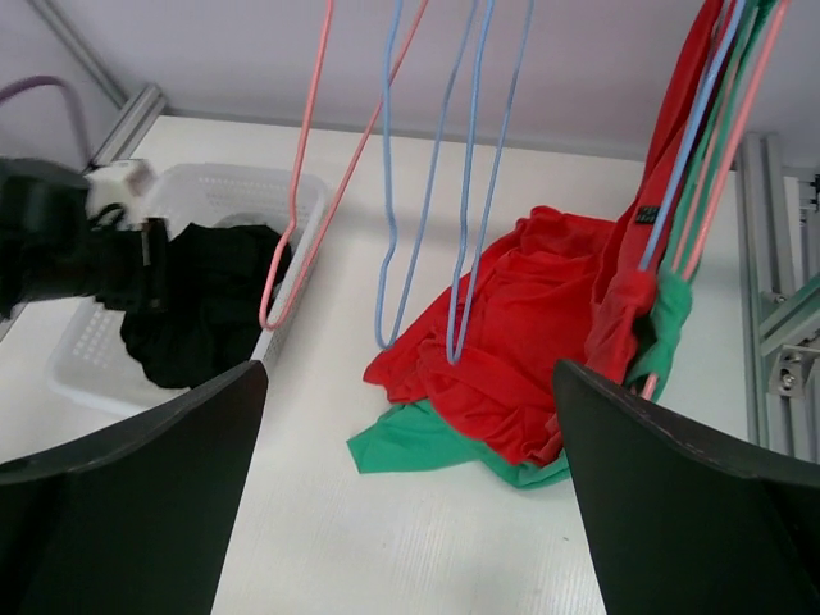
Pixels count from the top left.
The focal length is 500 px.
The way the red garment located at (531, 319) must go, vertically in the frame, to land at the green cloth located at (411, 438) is down.
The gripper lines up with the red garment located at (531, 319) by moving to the right.
